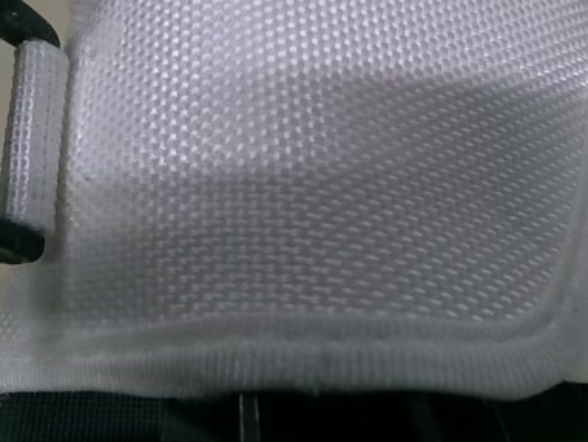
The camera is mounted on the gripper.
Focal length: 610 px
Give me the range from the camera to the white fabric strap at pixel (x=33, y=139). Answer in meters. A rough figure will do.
0.07 meters.
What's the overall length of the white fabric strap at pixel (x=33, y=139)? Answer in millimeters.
23 millimeters.
